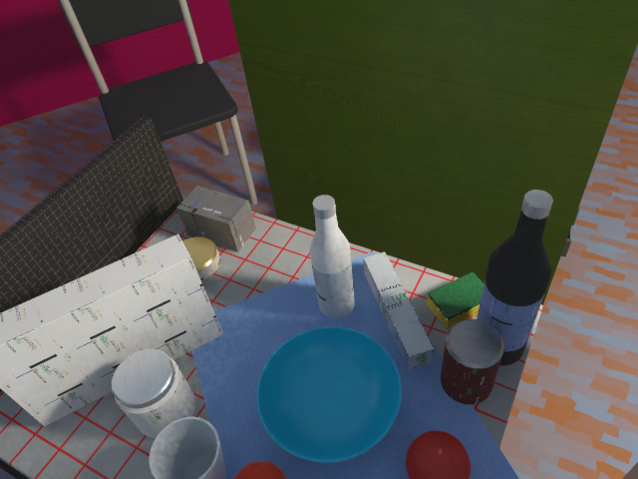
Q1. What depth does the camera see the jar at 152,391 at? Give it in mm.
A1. 688

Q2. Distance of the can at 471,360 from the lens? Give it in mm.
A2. 667

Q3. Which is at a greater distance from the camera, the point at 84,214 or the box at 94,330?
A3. point at 84,214

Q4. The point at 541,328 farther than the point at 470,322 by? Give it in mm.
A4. 977

